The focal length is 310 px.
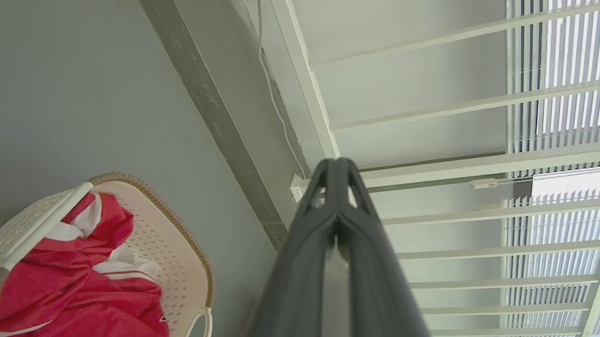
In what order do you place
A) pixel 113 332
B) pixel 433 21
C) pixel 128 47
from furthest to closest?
pixel 433 21
pixel 128 47
pixel 113 332

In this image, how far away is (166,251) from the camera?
1.689 ft

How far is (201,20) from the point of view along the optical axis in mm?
683

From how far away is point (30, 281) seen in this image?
354mm

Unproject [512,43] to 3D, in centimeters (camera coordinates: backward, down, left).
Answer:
(-68.1, -30.0, -50.7)

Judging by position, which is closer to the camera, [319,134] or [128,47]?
[128,47]

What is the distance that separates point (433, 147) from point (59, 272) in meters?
1.068

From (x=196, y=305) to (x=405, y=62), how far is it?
0.852m

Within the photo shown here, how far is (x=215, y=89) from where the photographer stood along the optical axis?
0.711 meters

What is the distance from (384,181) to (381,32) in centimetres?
45.6

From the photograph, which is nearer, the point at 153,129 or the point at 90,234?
the point at 90,234

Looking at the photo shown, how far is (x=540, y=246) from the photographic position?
3.249 ft

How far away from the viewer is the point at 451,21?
83.6cm

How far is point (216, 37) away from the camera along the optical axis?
2.387ft

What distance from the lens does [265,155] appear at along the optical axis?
892 mm

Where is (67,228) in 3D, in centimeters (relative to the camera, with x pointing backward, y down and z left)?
(-37.1, 6.8, 26.6)

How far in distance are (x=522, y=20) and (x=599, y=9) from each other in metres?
0.164

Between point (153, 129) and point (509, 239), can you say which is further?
point (509, 239)

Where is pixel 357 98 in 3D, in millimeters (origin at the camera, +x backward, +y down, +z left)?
(-1051, -244, -198)

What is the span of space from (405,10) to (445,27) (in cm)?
12.6

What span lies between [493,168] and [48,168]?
0.972 metres

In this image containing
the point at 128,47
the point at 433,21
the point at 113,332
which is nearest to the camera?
the point at 113,332

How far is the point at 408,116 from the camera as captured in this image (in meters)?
0.794
